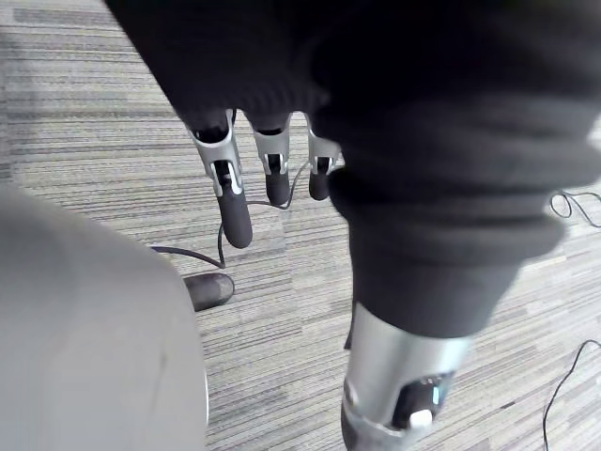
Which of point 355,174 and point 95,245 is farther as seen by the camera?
point 95,245

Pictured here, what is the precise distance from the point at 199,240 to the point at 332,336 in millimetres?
364

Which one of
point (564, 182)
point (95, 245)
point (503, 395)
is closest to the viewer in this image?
point (564, 182)

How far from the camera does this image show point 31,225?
136 millimetres

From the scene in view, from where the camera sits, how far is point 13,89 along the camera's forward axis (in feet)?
1.712

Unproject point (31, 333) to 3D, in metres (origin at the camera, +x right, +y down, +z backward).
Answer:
(-0.111, 0.039, -0.115)

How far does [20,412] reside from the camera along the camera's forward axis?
0.334ft

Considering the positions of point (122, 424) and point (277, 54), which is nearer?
point (277, 54)

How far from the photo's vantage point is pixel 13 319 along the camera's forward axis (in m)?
0.113

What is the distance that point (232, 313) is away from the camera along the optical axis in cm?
59.5

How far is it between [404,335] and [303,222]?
60.0 centimetres

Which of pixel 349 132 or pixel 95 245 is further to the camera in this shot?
pixel 95 245

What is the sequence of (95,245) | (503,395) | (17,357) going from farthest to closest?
(503,395) → (95,245) → (17,357)

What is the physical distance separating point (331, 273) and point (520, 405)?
0.684 meters

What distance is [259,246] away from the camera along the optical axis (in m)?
0.630

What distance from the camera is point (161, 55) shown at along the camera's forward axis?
2.83 inches

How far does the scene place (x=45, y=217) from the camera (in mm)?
144

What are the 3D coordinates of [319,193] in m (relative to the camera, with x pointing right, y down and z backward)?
(0.007, -0.026, -0.171)

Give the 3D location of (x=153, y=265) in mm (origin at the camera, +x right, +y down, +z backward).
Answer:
(-90, 17, -167)

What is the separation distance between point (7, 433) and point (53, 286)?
57 mm

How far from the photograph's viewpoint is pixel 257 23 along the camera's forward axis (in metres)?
0.062

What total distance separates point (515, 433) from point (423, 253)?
3.483 feet

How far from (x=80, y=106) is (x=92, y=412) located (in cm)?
64.7
